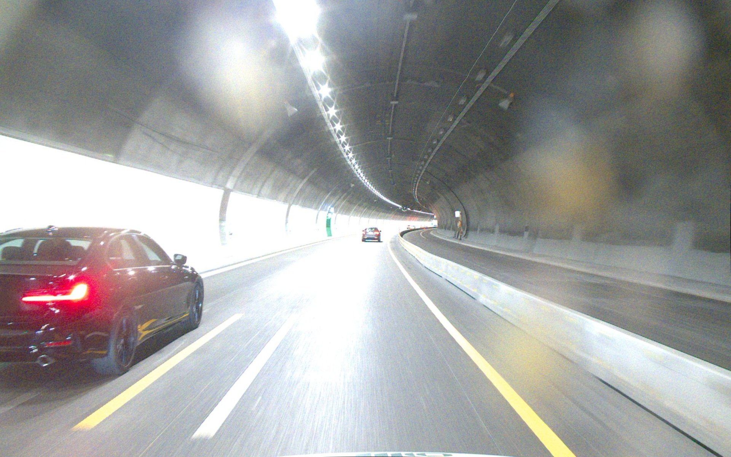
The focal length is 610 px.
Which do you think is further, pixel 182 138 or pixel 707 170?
pixel 182 138

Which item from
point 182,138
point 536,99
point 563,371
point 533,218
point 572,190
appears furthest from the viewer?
point 533,218

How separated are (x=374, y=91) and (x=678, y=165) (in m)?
16.0

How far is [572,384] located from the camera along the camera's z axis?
6069 millimetres

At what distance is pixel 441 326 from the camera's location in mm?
9399

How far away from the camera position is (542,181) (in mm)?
33476

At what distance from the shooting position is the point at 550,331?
26.4 ft

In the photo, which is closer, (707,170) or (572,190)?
(707,170)

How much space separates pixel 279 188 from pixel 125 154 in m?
25.3

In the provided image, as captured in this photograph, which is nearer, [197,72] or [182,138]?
[197,72]

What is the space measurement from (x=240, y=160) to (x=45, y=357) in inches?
947

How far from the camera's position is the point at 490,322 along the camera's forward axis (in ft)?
32.9

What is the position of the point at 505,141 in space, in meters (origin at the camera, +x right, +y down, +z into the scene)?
(7.42, -4.38, 34.09)

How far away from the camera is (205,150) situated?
2267cm

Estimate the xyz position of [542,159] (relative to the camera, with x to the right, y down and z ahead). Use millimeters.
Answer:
(8704, -3163, 31260)

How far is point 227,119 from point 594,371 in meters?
18.5

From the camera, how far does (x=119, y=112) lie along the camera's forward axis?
1487cm

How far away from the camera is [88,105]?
13523 mm

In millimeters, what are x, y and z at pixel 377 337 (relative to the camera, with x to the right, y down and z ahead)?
(88, 1507, 8652)

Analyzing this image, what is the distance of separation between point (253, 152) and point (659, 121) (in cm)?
1797

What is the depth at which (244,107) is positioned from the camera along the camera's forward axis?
75.3 feet

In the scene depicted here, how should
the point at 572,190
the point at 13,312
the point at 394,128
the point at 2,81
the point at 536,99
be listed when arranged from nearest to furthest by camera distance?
1. the point at 13,312
2. the point at 2,81
3. the point at 536,99
4. the point at 572,190
5. the point at 394,128

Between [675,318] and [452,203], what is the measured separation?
225 feet
